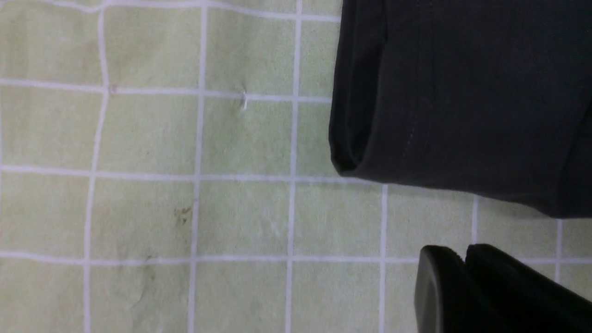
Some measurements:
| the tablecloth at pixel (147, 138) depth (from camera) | 19 cm |
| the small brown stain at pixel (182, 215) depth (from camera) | 20 cm |
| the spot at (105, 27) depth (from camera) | 19 cm |
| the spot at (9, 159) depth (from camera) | 19 cm |
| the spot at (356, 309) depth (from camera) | 21 cm |
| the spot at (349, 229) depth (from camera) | 21 cm |
